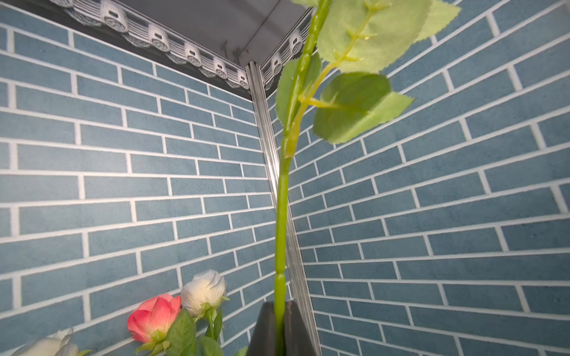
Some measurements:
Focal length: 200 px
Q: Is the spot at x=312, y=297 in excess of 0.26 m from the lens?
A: yes
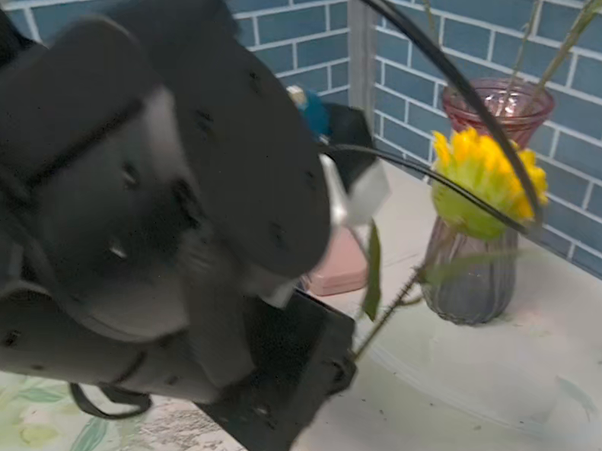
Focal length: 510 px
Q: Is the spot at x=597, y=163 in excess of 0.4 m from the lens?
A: yes
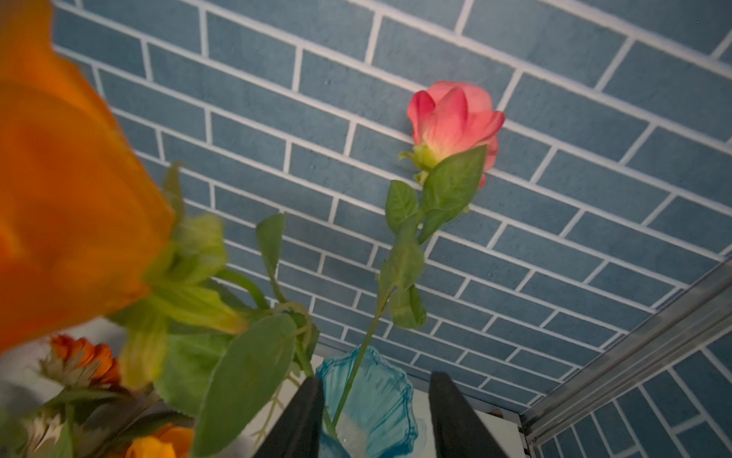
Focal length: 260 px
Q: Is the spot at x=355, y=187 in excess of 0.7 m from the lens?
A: no
